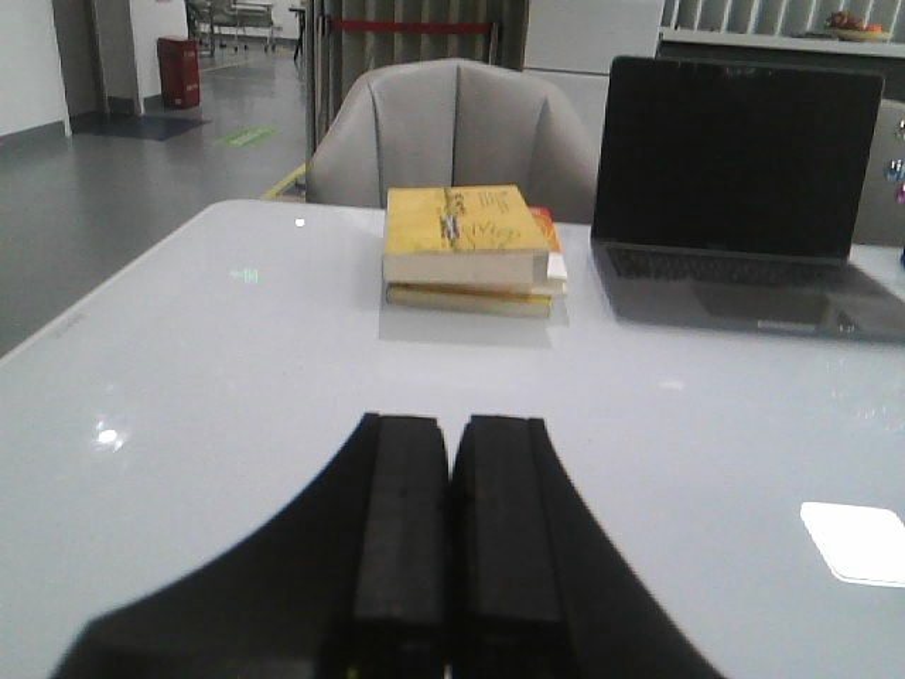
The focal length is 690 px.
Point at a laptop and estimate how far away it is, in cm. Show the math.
Location: (733, 163)
Opposite edges: (599, 185), (857, 205)
Size in the image = sqrt((857 - 599)^2 + (205 - 185)^2) = 259 px
True size ≈ 29.2 cm
Distance from the camera = focal length * true size / size in the image = 690 * 29.2 / 259 = 77.8 cm
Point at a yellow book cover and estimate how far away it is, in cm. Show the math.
Location: (460, 234)
Opposite edges: (385, 235), (545, 235)
Size in the image = 545 - 385 = 160 px
True size ≈ 14.8 cm
Distance from the camera = focal length * true size / size in the image = 690 * 14.8 / 160 = 63.8 cm
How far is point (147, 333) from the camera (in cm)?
56.8
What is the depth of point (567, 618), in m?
0.070
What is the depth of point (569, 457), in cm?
44.3
